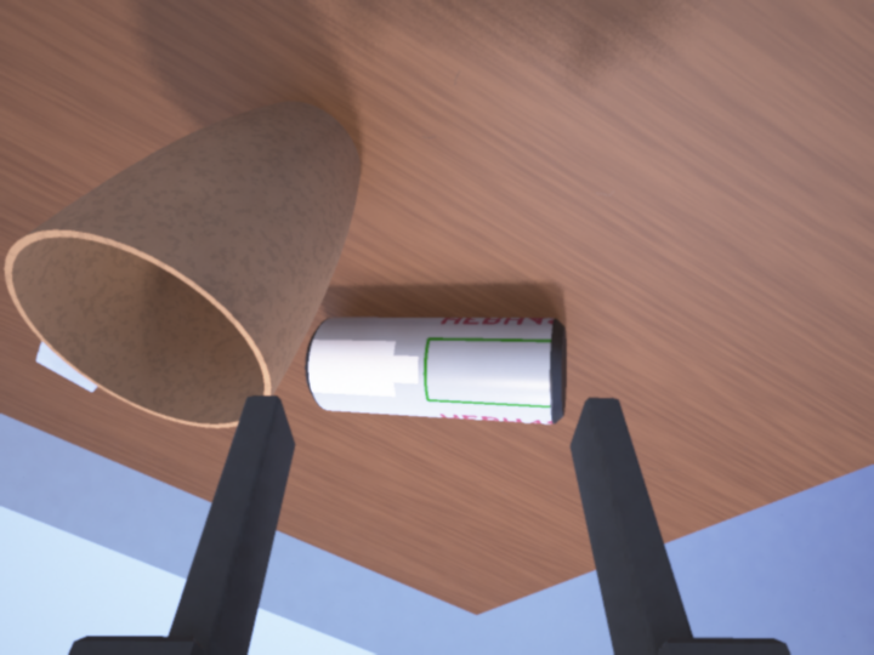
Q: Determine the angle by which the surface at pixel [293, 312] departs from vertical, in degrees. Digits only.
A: 2
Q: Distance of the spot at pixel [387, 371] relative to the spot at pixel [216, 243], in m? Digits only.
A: 0.13
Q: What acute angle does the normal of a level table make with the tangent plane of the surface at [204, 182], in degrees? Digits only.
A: 2
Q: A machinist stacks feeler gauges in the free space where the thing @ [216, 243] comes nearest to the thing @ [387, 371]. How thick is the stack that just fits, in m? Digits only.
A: 0.05
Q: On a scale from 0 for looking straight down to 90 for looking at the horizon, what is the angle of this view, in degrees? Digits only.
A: 46
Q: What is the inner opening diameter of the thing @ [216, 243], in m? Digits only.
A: 0.08
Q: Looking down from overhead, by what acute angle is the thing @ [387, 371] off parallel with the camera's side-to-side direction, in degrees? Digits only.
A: 12
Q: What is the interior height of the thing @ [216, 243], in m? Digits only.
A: 0.12
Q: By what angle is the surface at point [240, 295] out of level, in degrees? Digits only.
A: 89
